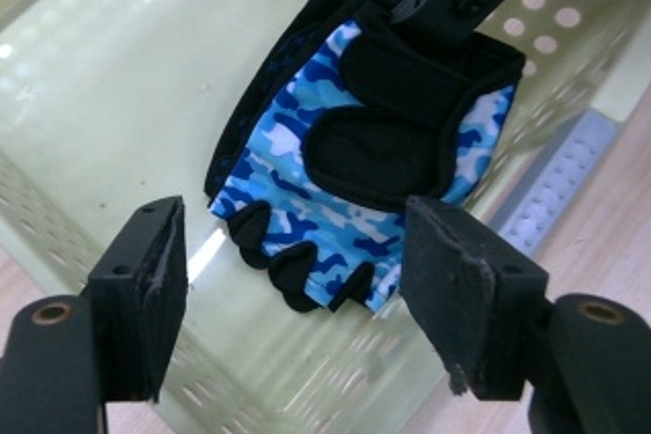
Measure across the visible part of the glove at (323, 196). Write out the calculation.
Physical size ≈ 10.3 cm
Edge pixels: (271, 279), (416, 51)
Apparent size = √((416 - 271)² + (279 - 51)²) = 270 px
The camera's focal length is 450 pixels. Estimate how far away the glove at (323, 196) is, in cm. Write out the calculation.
Distance from the camera = focal length · physical size / apparent size = 450 · 10.3 / 270 = 17.2 cm
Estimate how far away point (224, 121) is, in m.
0.228
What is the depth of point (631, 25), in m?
0.147
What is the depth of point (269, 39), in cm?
24.4
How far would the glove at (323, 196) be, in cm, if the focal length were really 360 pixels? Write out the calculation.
Distance from the camera = focal length · physical size / apparent size = 360 · 10.3 / 270 = 13.7 cm
